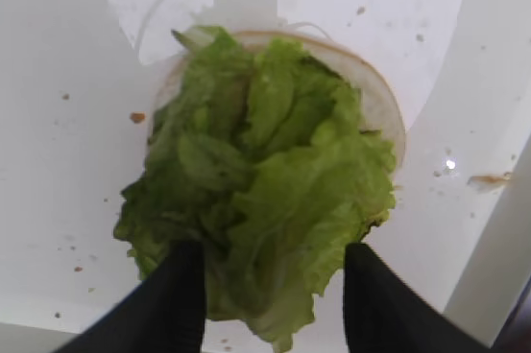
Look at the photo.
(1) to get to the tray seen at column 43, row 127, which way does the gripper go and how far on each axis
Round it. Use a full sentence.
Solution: In gripper coordinates, the offset from the fingertips to the tray seen at column 43, row 127 is 8 cm left, 2 cm up and 6 cm forward.
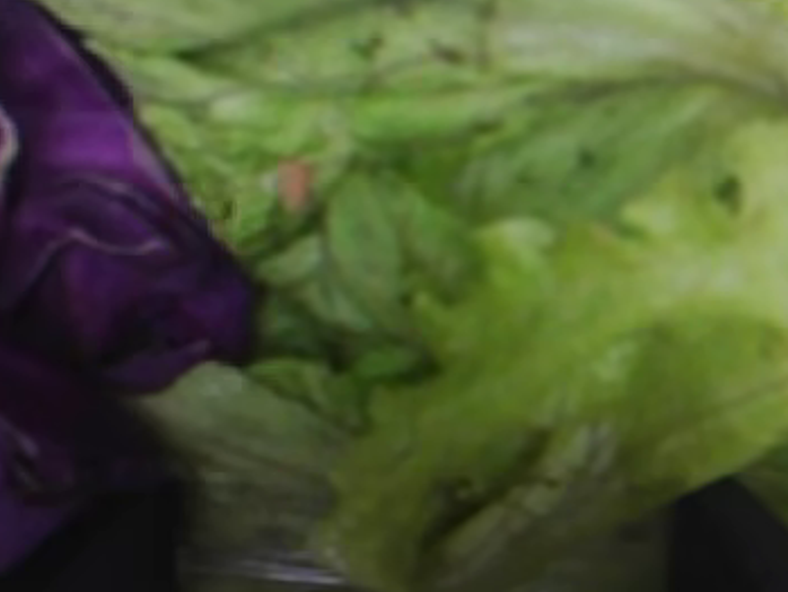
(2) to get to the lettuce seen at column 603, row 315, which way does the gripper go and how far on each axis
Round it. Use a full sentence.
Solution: In gripper coordinates, the offset from the fingertips to the lettuce seen at column 603, row 315 is 1 cm right, 4 cm up and 2 cm back.
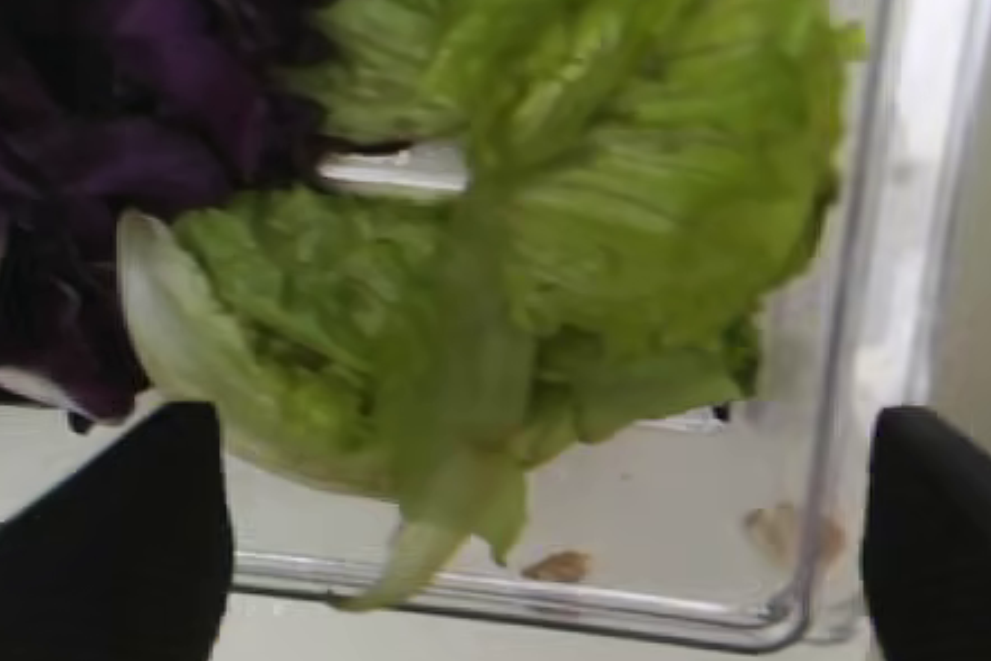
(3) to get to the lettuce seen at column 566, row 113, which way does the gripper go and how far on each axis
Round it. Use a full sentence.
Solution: In gripper coordinates, the offset from the fingertips to the lettuce seen at column 566, row 113 is 0 cm right, 2 cm up and 6 cm forward.
